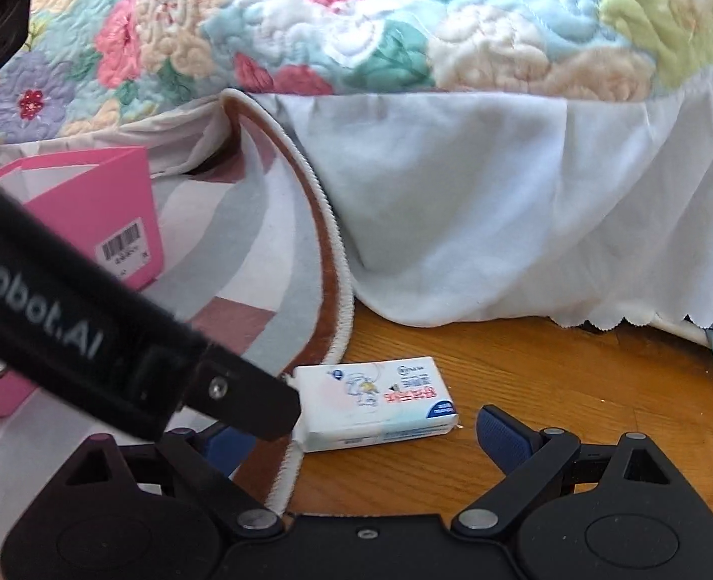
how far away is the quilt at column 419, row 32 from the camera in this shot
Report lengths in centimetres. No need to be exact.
17 cm.
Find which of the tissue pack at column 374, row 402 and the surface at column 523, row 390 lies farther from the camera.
The surface at column 523, row 390 is deeper.
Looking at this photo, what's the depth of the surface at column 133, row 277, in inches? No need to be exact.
About 10 in from the camera.
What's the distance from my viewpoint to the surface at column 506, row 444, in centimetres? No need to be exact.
About 11 cm from the camera.
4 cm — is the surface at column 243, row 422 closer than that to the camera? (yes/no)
No
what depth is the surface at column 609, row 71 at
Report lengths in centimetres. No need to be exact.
The depth is 14 cm.
